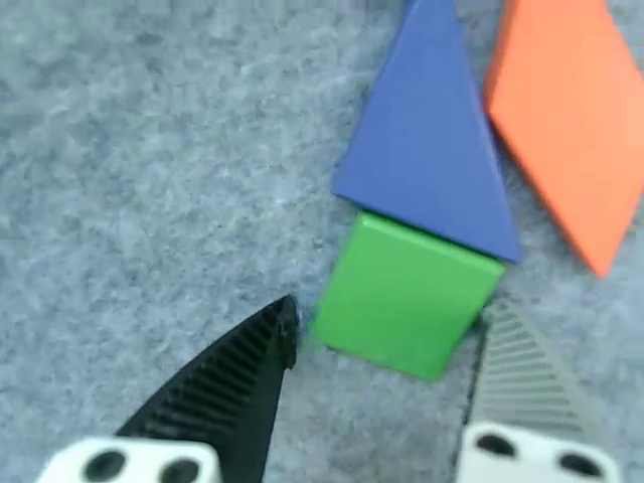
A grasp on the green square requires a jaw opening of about 1.3 in.
